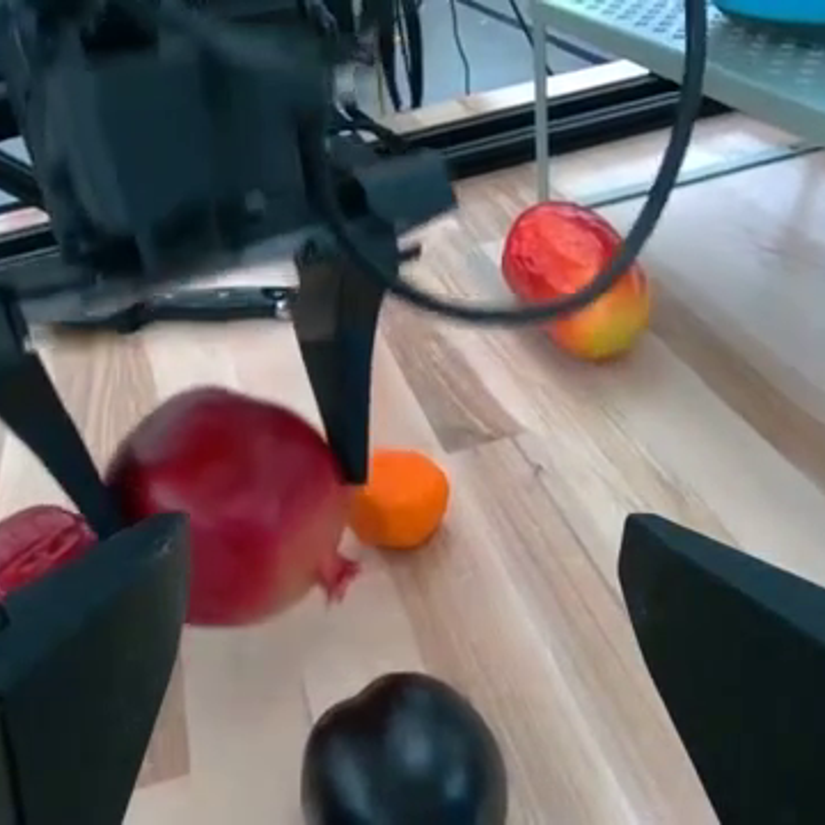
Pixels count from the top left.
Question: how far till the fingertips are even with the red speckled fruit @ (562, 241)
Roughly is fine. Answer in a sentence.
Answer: Along where the gripper points, the separation between its tips and the red speckled fruit @ (562, 241) is 292 mm.

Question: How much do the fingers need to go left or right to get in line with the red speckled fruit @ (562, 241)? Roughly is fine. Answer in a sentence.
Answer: The side offset from the fingertips to the red speckled fruit @ (562, 241) works out to 102 mm right.

